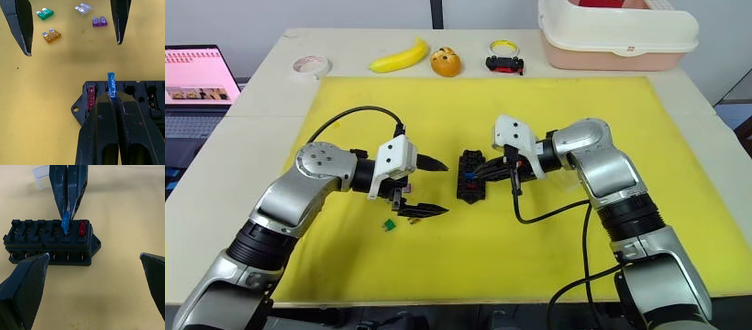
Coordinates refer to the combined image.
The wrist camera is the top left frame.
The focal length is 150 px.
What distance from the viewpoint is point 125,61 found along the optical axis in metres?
0.160

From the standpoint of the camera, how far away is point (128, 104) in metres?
0.073

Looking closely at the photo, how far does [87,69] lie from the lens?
0.158 m

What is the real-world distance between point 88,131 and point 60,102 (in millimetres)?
81

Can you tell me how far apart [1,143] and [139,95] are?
0.116m

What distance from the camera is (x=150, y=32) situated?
0.583 feet

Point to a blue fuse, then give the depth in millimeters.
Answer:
[110,83], 107 millimeters

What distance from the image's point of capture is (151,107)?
116mm

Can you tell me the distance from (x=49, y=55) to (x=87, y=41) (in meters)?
0.045

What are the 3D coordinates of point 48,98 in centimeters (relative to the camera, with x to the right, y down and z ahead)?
(-3.0, 1.5, 14.5)

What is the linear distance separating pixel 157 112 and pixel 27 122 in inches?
4.17

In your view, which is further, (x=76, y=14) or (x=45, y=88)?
(x=76, y=14)

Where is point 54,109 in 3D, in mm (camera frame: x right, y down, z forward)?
(-25, 23, 140)

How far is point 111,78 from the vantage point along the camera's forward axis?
0.359 ft

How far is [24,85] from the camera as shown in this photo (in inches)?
6.06

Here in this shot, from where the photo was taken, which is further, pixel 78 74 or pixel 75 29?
pixel 75 29

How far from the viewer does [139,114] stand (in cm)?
6.7

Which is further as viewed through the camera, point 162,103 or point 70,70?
point 70,70
